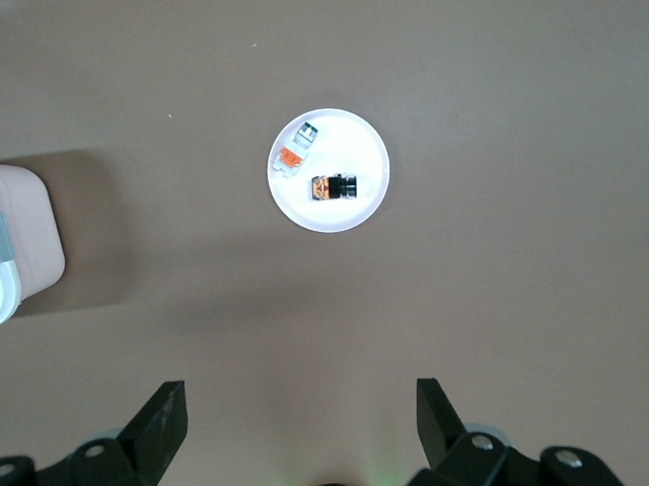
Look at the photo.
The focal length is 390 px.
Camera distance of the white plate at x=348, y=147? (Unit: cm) It's 59.4 centimetres away.
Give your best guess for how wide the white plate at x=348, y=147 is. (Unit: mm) 183 millimetres or so.
